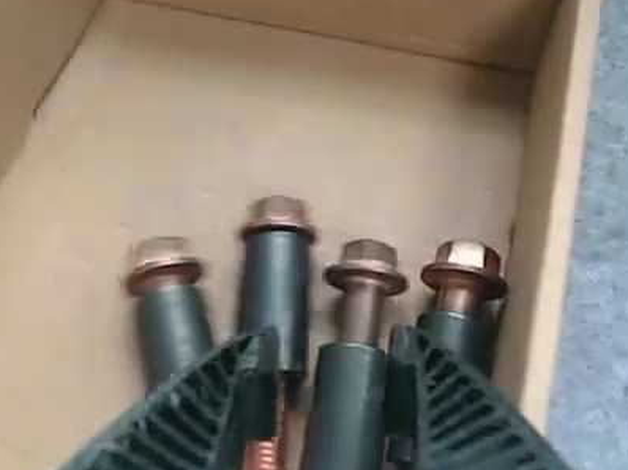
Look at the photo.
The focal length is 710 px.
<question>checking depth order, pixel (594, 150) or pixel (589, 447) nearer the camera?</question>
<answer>Of pixel (594, 150) and pixel (589, 447), the lower depth value goes to pixel (589, 447).</answer>
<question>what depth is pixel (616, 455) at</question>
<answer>Pixel (616, 455) sits 16.2 cm from the camera.</answer>
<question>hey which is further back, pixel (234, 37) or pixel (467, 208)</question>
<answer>Looking at pixel (234, 37) and pixel (467, 208), the one further back is pixel (234, 37).</answer>
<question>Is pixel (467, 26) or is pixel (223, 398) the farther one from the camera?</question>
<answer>Checking pixel (467, 26) against pixel (223, 398), the farther from the camera turns out to be pixel (467, 26).</answer>
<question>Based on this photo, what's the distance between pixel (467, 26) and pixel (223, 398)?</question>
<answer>The real-world distance between pixel (467, 26) and pixel (223, 398) is approximately 13.3 cm.</answer>
